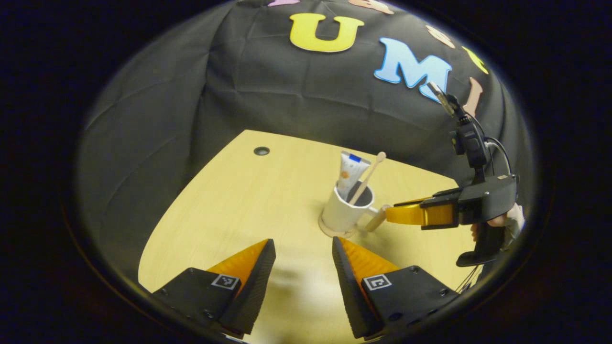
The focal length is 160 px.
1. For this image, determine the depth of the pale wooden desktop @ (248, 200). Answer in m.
Its depth is about 0.355m.
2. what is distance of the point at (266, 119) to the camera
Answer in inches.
It's 31.1in away.
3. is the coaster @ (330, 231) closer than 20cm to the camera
no
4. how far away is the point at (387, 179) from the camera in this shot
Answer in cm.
Estimated at 52.5cm.
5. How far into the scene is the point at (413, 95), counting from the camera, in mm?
503mm.
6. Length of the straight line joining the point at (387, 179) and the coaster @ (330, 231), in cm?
Straight line: 35.8cm.
